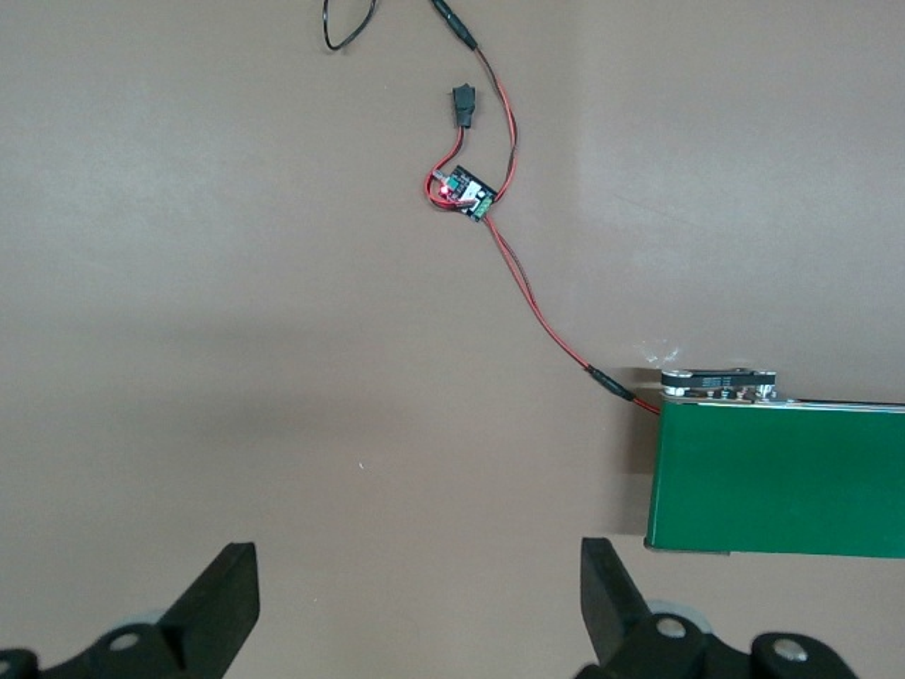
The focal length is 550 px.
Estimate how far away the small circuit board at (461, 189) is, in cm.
53.9
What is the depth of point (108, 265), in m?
0.56
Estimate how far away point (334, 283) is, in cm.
56.5
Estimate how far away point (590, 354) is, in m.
0.58
